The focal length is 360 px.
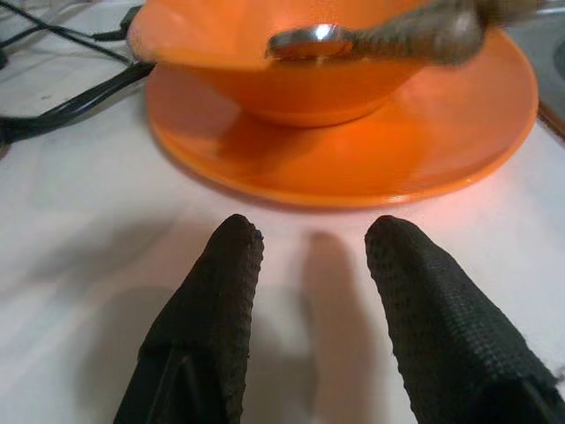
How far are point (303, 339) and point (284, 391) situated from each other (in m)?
0.017

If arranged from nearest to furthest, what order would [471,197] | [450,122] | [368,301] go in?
[368,301]
[471,197]
[450,122]

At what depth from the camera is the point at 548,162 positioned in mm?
159

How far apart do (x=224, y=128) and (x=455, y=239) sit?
0.423 feet

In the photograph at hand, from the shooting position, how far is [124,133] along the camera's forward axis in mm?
214

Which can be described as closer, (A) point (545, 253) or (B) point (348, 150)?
(A) point (545, 253)

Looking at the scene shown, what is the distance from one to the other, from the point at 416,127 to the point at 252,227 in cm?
11.8

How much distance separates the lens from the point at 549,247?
0.424 feet

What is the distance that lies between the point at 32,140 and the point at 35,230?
0.089 m

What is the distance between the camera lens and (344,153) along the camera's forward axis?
17.2cm

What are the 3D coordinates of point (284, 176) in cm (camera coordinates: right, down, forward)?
(-0.1, -1.8, 16.4)

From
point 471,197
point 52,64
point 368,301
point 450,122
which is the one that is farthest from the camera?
point 52,64

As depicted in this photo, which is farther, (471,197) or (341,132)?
(341,132)

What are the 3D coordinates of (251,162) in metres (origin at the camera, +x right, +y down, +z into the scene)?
(-0.018, -0.026, 0.174)

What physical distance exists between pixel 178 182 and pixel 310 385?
0.116 metres

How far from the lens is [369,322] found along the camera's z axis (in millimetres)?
116

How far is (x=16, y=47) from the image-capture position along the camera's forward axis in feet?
1.092

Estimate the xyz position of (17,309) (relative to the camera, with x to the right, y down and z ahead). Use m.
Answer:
(-0.105, 0.036, 0.138)

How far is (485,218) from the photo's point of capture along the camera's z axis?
0.141 meters

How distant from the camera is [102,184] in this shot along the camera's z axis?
0.186m

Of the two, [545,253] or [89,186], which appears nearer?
[545,253]

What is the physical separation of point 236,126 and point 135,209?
0.228 ft

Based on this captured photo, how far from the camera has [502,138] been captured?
158 millimetres
